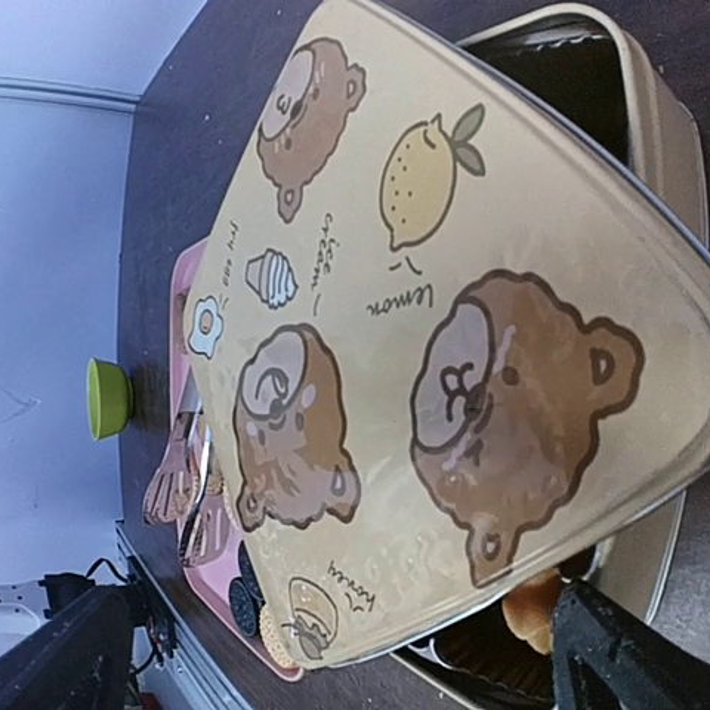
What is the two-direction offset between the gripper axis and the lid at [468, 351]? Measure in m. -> 0.027 meters to the right, 0.045 meters up
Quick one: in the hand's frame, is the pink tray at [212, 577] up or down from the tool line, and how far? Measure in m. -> 0.254 meters down
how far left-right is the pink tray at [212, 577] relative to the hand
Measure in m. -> 0.108 meters to the left
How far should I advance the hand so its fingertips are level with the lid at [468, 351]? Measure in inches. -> 1.3 inches
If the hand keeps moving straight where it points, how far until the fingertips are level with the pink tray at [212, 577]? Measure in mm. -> 225 millimeters
